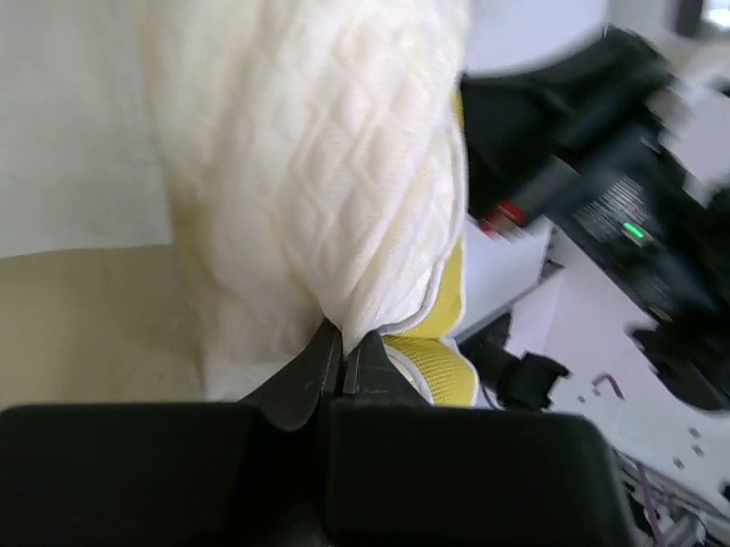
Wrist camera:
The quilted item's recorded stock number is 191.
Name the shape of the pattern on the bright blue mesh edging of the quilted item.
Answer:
The mesh edging on the quilted item is yellow, not blue.
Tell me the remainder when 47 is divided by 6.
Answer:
The remainder is 5, because 6 times 7 is 42.
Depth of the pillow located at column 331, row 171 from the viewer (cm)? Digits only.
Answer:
13.7
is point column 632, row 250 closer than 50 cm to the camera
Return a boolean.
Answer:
True
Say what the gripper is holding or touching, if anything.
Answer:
The gripper is pinching a cream-coloured quilted fabric item.
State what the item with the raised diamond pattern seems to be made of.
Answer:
Soft quilted fabric
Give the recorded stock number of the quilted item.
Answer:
191
